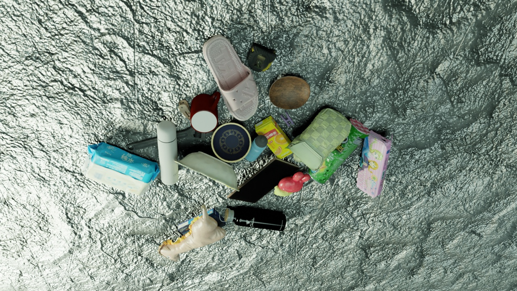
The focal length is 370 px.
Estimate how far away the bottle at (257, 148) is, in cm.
107.7
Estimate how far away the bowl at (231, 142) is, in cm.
106.8
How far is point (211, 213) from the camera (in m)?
1.290
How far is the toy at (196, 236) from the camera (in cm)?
127.0
